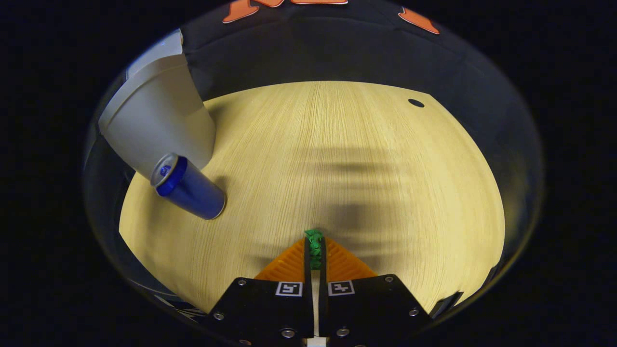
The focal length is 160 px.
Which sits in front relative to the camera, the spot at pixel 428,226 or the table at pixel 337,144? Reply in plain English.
Of the spot at pixel 428,226 and the table at pixel 337,144, nearest the camera position is the spot at pixel 428,226.

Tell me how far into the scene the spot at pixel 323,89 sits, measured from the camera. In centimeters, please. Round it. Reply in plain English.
In this image, the depth of the spot at pixel 323,89 is roughly 40cm.

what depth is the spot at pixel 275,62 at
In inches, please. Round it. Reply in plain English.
From the viewpoint of this photo, the spot at pixel 275,62 is 15in away.

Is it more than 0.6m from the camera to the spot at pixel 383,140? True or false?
false

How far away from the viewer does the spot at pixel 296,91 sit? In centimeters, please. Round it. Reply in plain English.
In camera coordinates, the spot at pixel 296,91 has a depth of 41cm.

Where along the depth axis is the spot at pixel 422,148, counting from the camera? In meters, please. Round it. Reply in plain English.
The estimated depth of the spot at pixel 422,148 from the camera is 0.23m.

